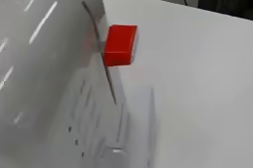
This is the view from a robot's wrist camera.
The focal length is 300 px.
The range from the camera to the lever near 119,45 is 8 in.
